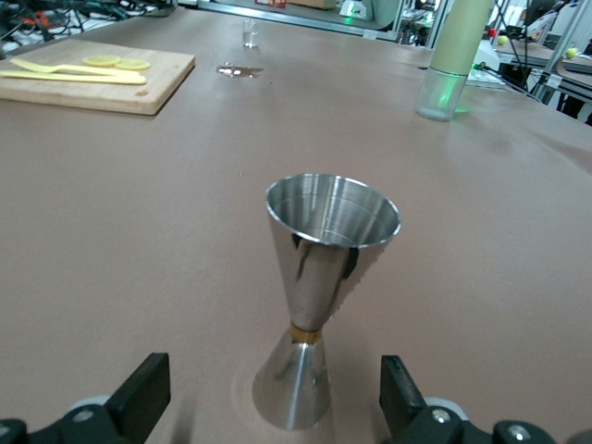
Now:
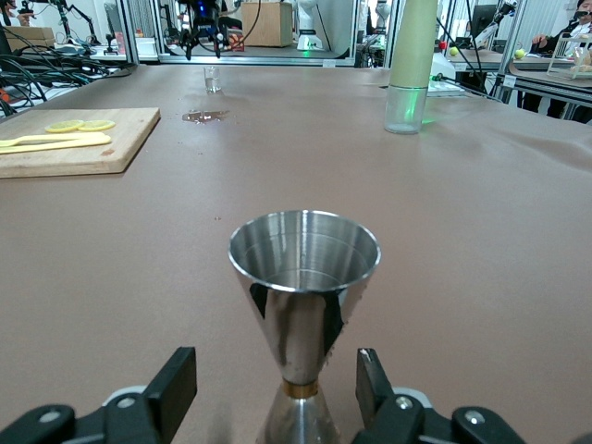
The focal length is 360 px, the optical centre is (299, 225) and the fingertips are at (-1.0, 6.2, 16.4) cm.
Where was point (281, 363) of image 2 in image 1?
[293, 308]
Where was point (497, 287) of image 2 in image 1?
[499, 281]
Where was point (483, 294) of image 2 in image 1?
[484, 286]
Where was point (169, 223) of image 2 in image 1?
[195, 171]
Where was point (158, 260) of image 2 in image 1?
[182, 205]
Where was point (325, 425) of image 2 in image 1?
[320, 371]
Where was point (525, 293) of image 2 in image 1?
[525, 292]
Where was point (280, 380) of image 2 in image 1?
[288, 324]
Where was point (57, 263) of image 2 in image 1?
[87, 193]
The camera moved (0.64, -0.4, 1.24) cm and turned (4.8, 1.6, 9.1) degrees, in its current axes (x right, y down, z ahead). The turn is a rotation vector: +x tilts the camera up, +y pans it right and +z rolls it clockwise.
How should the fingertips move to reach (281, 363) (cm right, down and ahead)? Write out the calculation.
Match in image 1: (293, 308)
Lens distortion: small, but there's too little parallax to triangulate reliably
Depth by eye ≈ 12.1 cm
Right of the camera = (x − centre x) × depth ÷ focal length = (281 − 299) × 12.1 ÷ 360 = -0.6 cm
Down from the camera = (y − centre y) × depth ÷ focal length = (363 − 225) × 12.1 ÷ 360 = 4.6 cm
From the fingertips = (right, down, depth) − fingertips = (-0.6, 4.6, 12.1) − (-1.0, 6.2, 16.4) = (0.4, -1.6, -4.3) cm
If I closed now, would that point be between the fingertips? no
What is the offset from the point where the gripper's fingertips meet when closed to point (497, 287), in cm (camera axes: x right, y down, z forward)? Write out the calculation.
Match in image 1: (499, 281)
Lens distortion: small
Corrected for the turn = (499, 281) rotated by (-4.8, -1.6, -9.1) degrees = (497, 279)
Parallax in y = 279 − 287 = -8 px, too small to triangulate
Depth by eye ≈ 27.7 cm
Right of the camera ≈ 15.4 cm
Down from the camera ≈ 4.8 cm
From the fingertips = (right, down, depth) − fingertips = (15.4, 4.8, 27.7) − (-1.0, 6.2, 16.4) = (16.4, -1.4, 11.3) cm
If I closed now, would that point be between the fingertips? no
